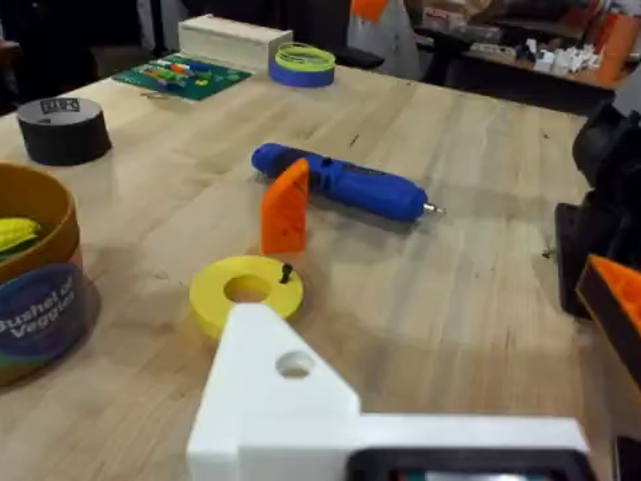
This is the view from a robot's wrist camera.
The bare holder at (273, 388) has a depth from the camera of 121 millimetres.
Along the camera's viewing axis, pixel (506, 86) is 1814 millimetres out.
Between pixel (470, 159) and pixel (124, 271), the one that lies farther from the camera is pixel (470, 159).
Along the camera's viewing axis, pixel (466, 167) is 645 millimetres out.
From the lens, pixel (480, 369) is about 359 millimetres away.
